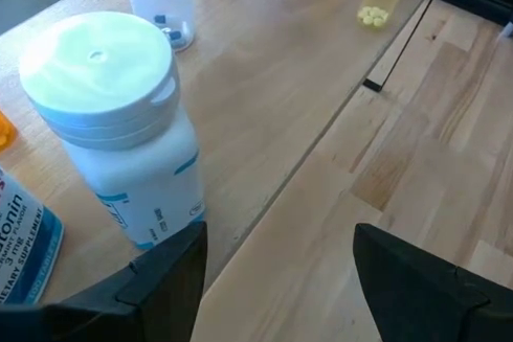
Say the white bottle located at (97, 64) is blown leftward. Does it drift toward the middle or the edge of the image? The edge
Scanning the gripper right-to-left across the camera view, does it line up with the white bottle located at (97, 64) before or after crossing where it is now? After
